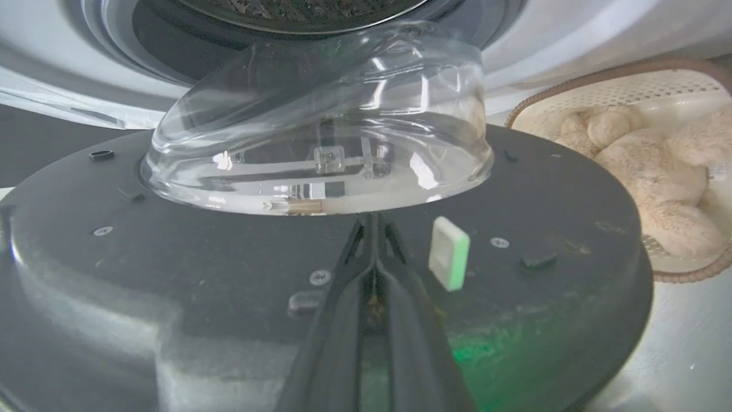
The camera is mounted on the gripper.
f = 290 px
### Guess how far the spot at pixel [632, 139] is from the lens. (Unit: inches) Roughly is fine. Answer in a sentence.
The estimated depth of the spot at pixel [632, 139] from the camera is 14 in.

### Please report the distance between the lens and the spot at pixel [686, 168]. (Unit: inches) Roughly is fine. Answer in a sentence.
The estimated depth of the spot at pixel [686, 168] from the camera is 13 in.

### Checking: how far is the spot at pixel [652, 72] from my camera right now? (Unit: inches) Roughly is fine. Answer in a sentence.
The estimated depth of the spot at pixel [652, 72] from the camera is 11 in.

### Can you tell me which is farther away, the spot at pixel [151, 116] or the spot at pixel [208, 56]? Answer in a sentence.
Of the spot at pixel [151, 116] and the spot at pixel [208, 56], the camera is farther from the spot at pixel [151, 116].

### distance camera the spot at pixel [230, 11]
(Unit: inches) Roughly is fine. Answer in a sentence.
The estimated depth of the spot at pixel [230, 11] from the camera is 13 in.

